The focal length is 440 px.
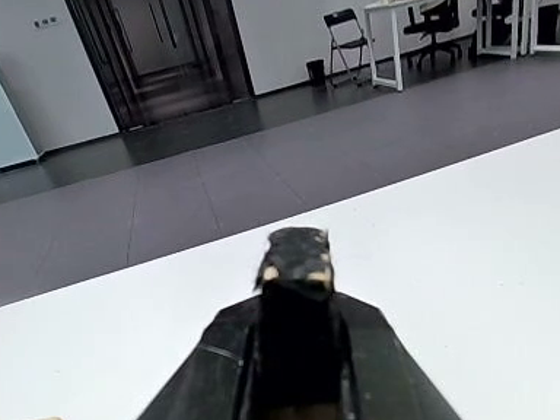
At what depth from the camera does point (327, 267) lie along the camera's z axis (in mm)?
75

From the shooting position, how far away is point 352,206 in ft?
1.38

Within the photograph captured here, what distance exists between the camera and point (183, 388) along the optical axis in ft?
0.21

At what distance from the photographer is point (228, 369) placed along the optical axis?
70mm

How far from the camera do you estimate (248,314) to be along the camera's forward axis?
86 mm

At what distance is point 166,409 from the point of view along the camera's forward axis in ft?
0.20

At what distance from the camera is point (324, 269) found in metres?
0.07

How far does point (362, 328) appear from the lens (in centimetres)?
7.8
